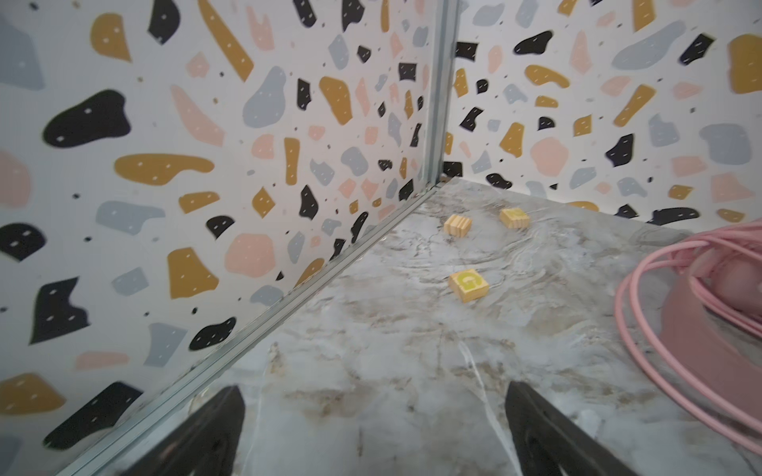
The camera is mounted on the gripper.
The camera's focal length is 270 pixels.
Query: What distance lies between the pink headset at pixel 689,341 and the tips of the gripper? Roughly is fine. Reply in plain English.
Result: From the fingertips, the distance to the pink headset at pixel 689,341 comes to 0.27 m.
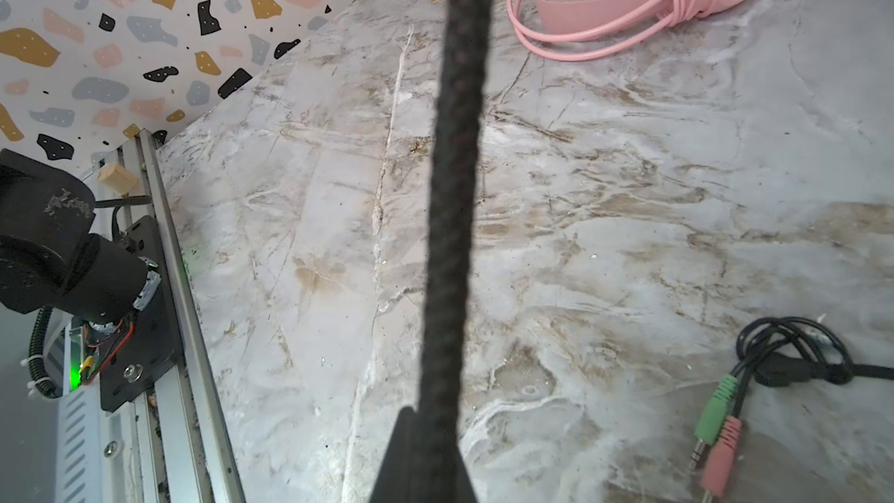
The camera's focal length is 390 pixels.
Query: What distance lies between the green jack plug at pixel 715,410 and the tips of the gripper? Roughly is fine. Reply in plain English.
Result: From the fingertips, the distance to the green jack plug at pixel 715,410 comes to 0.18 m.
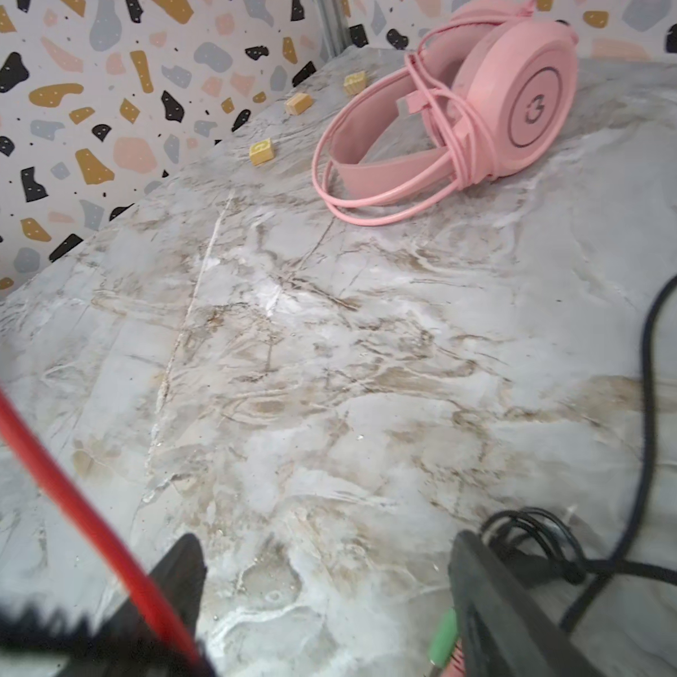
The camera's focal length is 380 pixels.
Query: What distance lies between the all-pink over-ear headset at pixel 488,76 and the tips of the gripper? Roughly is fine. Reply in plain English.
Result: From the fingertips, the distance to the all-pink over-ear headset at pixel 488,76 comes to 0.31 m.
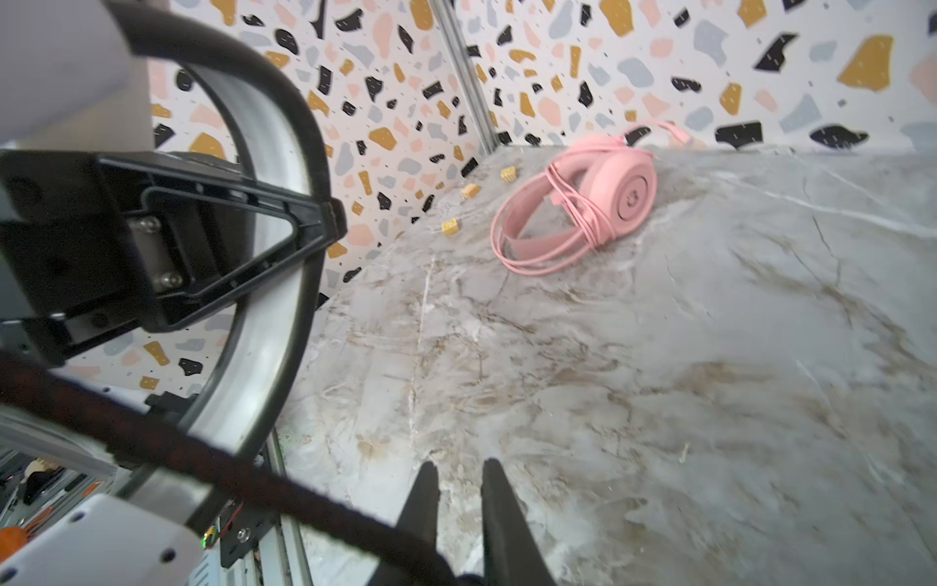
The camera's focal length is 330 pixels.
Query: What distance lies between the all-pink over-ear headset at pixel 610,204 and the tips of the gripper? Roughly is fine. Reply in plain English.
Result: From the fingertips, the distance to the all-pink over-ear headset at pixel 610,204 comes to 0.38 m.
